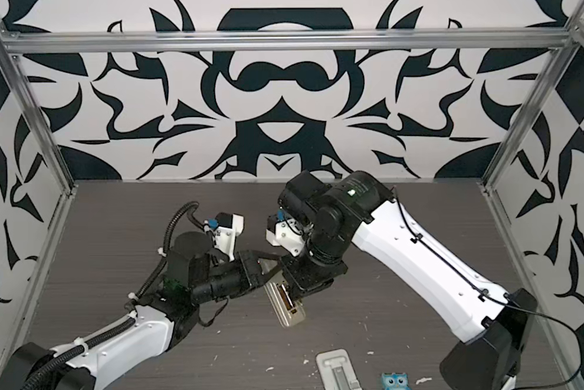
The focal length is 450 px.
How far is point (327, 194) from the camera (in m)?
0.559
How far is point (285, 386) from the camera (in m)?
0.879
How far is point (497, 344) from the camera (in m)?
0.467
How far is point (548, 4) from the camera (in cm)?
91.3
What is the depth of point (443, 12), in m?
0.932
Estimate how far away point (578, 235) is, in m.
0.943
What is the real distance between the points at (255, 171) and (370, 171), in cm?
32.4
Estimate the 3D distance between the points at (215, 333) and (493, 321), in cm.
59.6
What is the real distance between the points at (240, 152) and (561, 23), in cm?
77.0
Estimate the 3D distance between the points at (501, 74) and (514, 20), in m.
0.127
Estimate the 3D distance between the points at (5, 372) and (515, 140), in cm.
120.1
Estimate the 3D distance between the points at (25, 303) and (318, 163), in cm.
81.8
